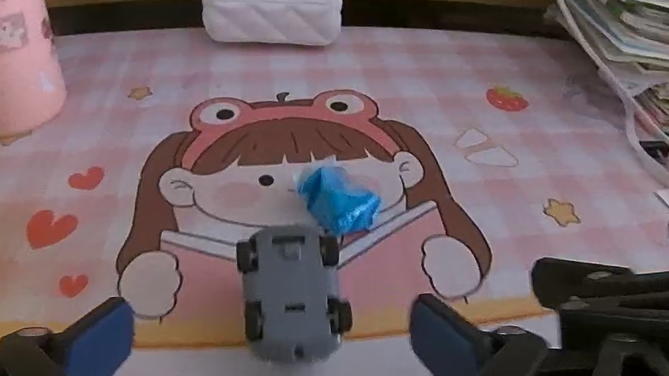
### Report the depth value at the grey toy car.
about 8.0 inches

### Check whether the grey toy car measures more than 0.7 inches from side to side. Yes or no?
yes

